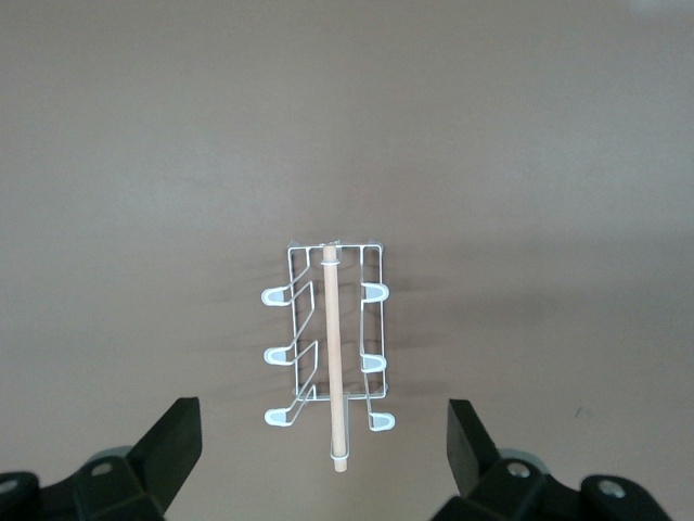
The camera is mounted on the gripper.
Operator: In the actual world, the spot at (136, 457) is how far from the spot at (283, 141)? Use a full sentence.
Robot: Between the spot at (136, 457) and the spot at (283, 141), the distance is 52.3 centimeters.
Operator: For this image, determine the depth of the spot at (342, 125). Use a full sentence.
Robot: The spot at (342, 125) lies at roughly 58.2 centimeters from the camera.
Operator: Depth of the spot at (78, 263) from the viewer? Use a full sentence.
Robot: The camera depth at the spot at (78, 263) is 60.6 centimeters.
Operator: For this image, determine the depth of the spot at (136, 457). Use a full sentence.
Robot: Looking through the camera, the spot at (136, 457) is about 11.3 centimeters away.
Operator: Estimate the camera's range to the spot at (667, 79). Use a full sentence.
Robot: Along the camera's viewing axis, the spot at (667, 79) is 57.3 centimeters out.
